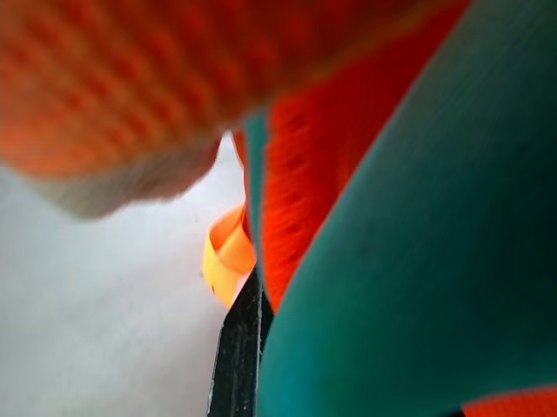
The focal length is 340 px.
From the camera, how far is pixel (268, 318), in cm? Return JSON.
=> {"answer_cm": 7.2}
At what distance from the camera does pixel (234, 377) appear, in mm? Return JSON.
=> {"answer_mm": 65}
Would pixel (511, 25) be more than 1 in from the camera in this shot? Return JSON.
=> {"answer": true}
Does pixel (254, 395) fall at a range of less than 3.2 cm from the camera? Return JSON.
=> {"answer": false}
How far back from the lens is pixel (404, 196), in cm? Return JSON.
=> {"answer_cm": 5.9}
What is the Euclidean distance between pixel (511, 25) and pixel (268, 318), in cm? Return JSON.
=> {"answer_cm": 6.5}
